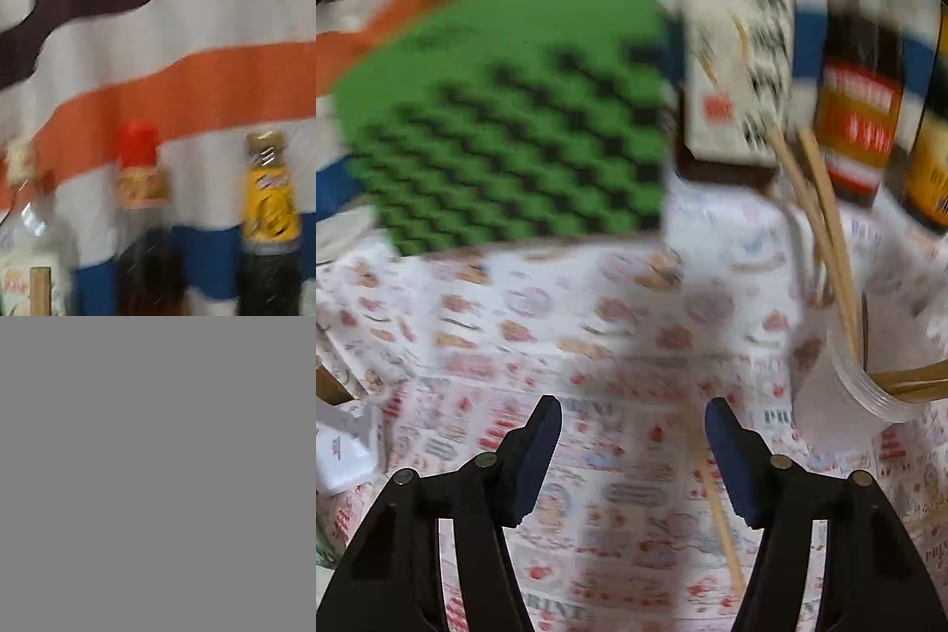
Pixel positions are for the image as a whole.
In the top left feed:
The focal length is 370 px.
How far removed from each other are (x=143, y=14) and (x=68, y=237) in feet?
0.709

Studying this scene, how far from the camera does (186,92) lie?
307 millimetres

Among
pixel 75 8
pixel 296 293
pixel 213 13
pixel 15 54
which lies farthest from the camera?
pixel 15 54

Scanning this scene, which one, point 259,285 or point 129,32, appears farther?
point 129,32

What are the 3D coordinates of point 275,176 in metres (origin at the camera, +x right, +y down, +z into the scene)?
(0.090, 0.009, 0.271)

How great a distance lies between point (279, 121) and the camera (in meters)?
0.297

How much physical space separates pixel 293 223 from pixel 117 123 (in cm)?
16.8

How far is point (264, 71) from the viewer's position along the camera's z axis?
29.4 centimetres

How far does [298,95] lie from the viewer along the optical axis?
0.297 metres

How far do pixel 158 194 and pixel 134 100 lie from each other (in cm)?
9.3

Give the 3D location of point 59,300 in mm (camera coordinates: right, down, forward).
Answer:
(-79, 117, 278)

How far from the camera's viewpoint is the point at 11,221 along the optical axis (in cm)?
29.2

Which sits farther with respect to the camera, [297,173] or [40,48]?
[40,48]

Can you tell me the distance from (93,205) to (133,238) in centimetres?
4.6

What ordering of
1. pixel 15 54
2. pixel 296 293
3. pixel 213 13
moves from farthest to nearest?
pixel 15 54
pixel 213 13
pixel 296 293

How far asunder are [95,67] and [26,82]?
0.321ft

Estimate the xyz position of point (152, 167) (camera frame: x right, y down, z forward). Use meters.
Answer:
(-0.004, 0.008, 0.294)

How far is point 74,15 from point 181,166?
0.164 m

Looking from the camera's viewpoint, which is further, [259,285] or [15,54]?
[15,54]

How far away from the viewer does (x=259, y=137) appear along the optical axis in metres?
0.278

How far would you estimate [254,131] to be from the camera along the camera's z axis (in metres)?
0.295

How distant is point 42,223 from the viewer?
0.952ft

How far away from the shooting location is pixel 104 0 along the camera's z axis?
32.5cm
